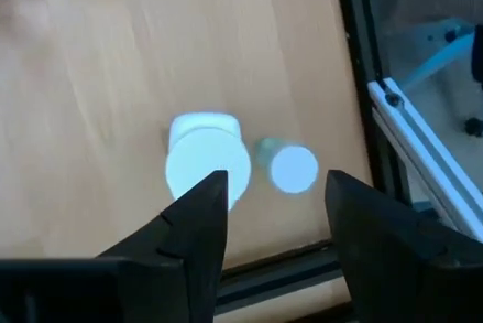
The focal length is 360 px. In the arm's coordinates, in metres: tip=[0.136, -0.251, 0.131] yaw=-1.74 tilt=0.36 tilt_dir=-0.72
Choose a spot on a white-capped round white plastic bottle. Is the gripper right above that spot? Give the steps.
White-capped round white plastic bottle: pixel (207, 146)
Going straight down, the gripper lands at: (241, 164)
Gap right in the picture ≈ -0.017 m
Gap up in the picture ≈ 0.008 m
Picture right, in the arm's axes = (cos(yaw), sin(yaw)) = (cos(-1.74), sin(-1.74)) = (-0.168, -0.986)
Picture up, in the arm's axes = (-sin(yaw), cos(yaw)) = (0.986, -0.168)
Move = gap right * picture right + gap up * picture up = -0.017 * (-0.168, -0.986) + 0.008 * (0.986, -0.168) = (0.011, 0.015) m
Target = tip + move = (0.136, -0.251) + (0.011, 0.015) = (0.147, -0.236) m
Distance to move = sqrt(0.011^2 + 0.015^2) = 0.019 m
Lined up (within 0.02 m)? 0.019 < 0.02, so yes
